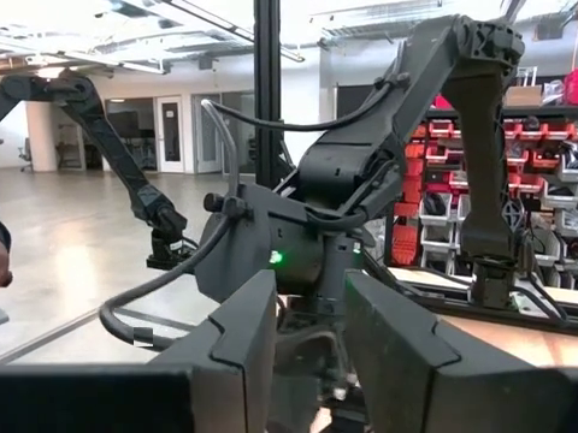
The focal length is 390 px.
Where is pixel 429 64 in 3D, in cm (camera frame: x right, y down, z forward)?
(12.1, -13.2, 34.1)

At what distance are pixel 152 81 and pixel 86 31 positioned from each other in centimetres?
103.8

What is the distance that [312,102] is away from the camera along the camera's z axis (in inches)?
205.80

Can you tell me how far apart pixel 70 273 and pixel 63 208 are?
219.1cm

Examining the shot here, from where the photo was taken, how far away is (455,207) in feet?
7.166

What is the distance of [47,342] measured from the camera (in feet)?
7.109

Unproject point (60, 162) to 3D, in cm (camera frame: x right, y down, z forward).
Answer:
(-333.2, -78.1, 548.3)

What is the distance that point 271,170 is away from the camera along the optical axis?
0.656 meters

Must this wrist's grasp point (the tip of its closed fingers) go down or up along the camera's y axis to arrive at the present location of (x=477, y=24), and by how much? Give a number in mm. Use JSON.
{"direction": "up", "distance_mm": 204}

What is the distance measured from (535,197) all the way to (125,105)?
5.154 m

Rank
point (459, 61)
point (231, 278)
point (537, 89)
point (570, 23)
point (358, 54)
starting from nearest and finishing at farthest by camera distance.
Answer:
point (231, 278)
point (459, 61)
point (537, 89)
point (570, 23)
point (358, 54)

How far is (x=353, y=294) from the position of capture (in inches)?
3.68

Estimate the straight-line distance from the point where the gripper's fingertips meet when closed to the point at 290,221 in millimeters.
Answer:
137

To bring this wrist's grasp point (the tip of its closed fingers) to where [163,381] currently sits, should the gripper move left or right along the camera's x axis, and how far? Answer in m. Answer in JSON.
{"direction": "left", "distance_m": 0.017}

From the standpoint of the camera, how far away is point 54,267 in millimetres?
3280

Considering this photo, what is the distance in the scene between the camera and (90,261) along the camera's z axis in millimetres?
3423

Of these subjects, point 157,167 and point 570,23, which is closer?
point 570,23

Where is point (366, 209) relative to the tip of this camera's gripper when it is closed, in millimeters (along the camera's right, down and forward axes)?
(46, -23, 154)

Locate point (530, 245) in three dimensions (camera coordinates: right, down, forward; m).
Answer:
(0.340, 0.042, 0.560)

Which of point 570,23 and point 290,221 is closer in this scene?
point 290,221

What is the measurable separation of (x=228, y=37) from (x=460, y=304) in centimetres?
542.7

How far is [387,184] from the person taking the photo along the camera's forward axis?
0.280 metres

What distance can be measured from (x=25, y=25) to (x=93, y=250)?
3.307m

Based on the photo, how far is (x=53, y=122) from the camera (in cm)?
536.1

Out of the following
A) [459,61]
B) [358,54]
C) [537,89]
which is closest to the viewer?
[459,61]

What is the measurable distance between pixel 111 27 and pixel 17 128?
6.432 feet

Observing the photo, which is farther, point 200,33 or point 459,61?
point 200,33
